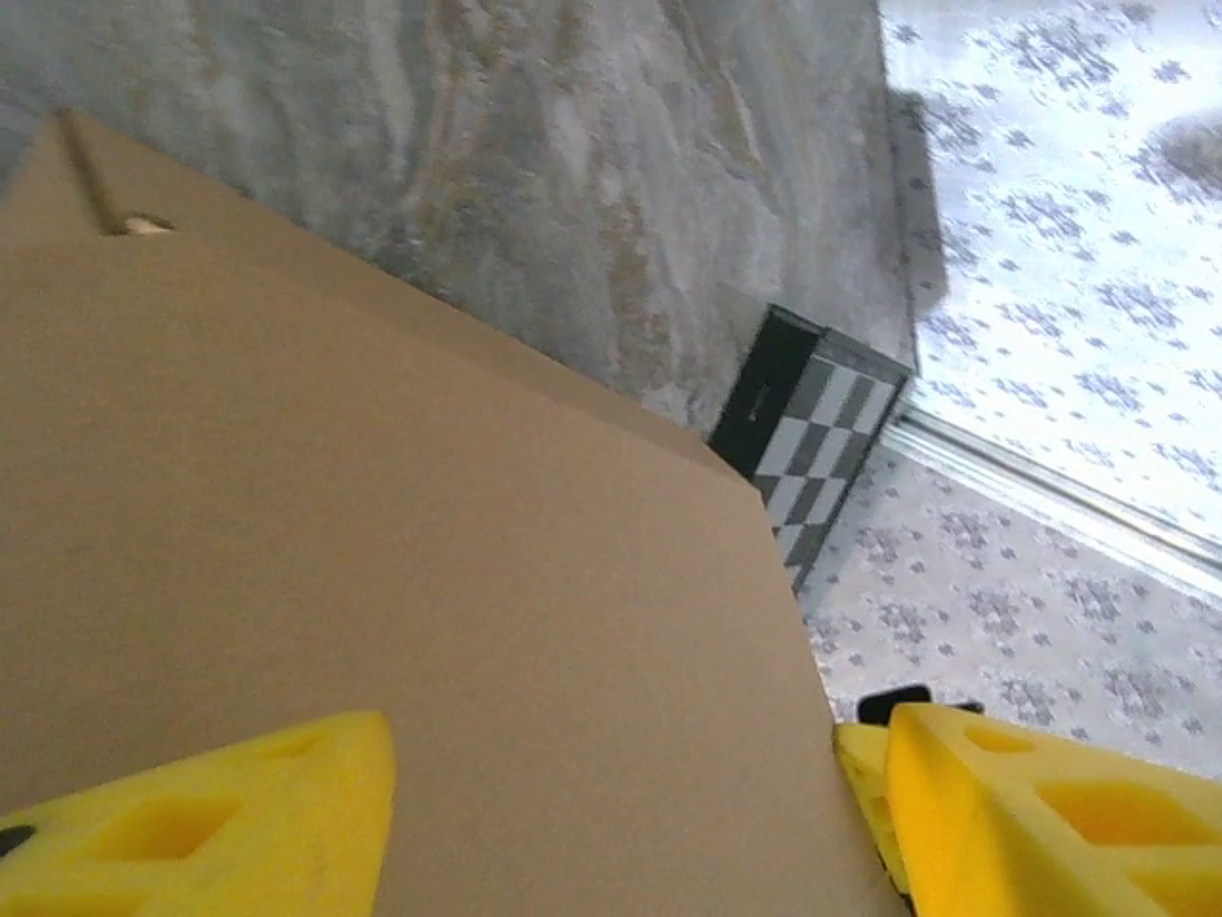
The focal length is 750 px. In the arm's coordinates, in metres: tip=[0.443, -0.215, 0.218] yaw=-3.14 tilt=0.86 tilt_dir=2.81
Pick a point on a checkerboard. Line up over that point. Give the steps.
Checkerboard: pixel (812, 402)
Going straight down, the gripper lands at: (80, 269)
Gap right in the image: about 0.331 m
Gap up in the image: about -0.194 m
Image right, in the arm's axes = (cos(yaw), sin(yaw)) = (cos(-3.14), sin(-3.14)) = (-1.000, -0.002)
Image up, in the arm's axes = (-sin(yaw), cos(yaw)) = (0.002, -1.000)
Move = gap right * image right + gap up * image up = 0.331 * (-1.000, -0.002) + (-0.194) * (0.002, -1.000) = (-0.331, 0.193) m
Goal = tip + move = (0.443, -0.215) + (-0.331, 0.193) = (0.112, -0.022) m
Distance to move = sqrt((-0.331)^2 + 0.193^2) = 0.383 m
Lined up before the move (within 0.02 m)? 0.383 >= 0.02, so no
